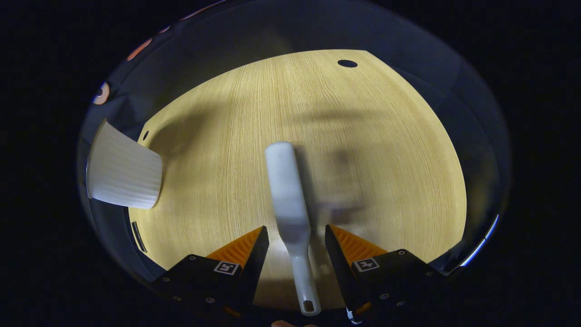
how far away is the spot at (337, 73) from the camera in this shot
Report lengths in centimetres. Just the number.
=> 26.3
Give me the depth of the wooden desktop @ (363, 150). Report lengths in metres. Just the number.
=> 0.197
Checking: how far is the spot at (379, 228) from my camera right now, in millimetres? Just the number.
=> 158
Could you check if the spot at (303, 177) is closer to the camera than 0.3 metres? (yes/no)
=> yes
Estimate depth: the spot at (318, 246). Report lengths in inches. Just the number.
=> 6.6
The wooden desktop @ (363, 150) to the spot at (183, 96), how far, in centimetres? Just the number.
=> 60.5
